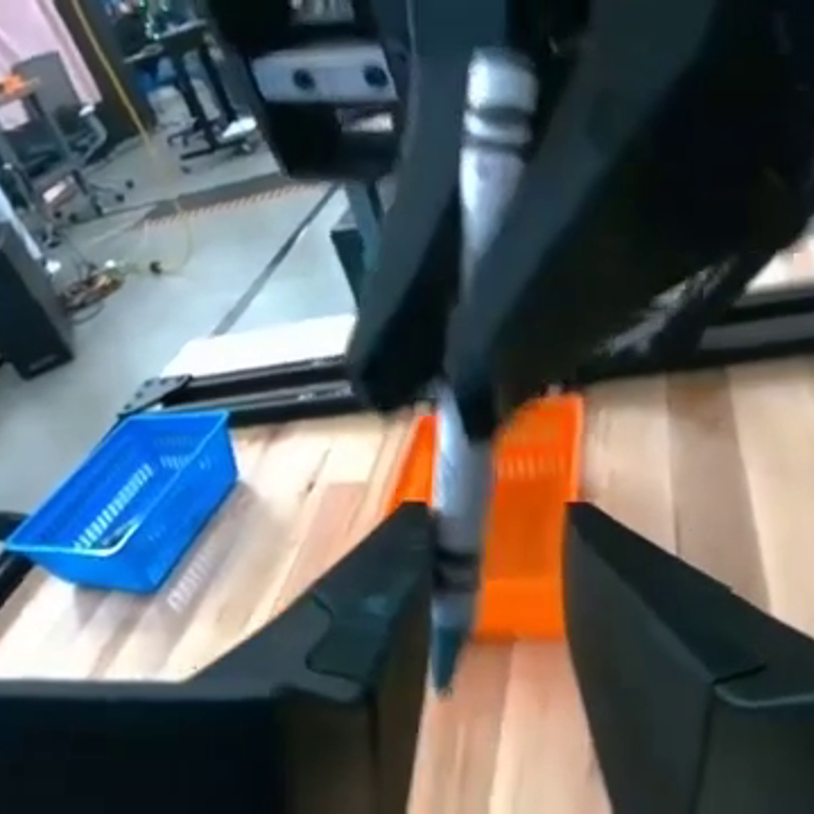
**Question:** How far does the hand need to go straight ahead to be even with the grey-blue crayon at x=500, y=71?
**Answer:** I'd say 0.5 in.

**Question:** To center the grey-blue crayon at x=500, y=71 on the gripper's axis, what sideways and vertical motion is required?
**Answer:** It's 0.1 in to the left and 2.6 in up in the gripper's frame.

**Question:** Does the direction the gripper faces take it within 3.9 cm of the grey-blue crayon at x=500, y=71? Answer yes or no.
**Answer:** no

